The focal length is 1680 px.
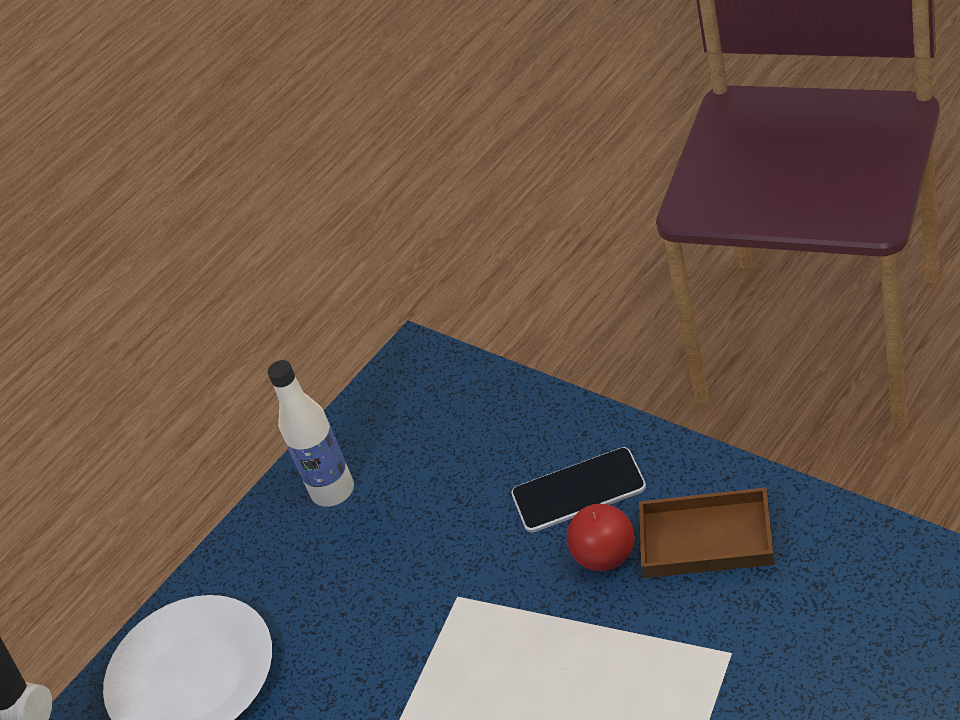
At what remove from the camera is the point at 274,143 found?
4.182 meters

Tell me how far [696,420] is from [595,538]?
1.314 m

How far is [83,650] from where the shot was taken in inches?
125.32

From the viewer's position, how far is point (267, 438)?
136.54 inches

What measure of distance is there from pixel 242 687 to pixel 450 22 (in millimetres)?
2707

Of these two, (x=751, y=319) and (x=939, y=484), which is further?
(x=751, y=319)

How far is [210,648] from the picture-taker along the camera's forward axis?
2.060 meters

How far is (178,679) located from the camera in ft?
6.684

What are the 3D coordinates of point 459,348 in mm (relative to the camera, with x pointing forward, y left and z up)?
(2335, 29, 16)

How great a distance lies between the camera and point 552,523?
207.5 cm

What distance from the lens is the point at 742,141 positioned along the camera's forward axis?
307.3 cm

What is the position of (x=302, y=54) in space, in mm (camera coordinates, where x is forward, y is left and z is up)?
(4431, 469, 807)

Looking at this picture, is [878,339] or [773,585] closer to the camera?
[773,585]

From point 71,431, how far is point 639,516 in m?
1.913

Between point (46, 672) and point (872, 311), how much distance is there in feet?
5.743

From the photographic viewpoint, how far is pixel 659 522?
80.43 inches

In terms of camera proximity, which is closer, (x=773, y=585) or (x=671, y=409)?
(x=773, y=585)
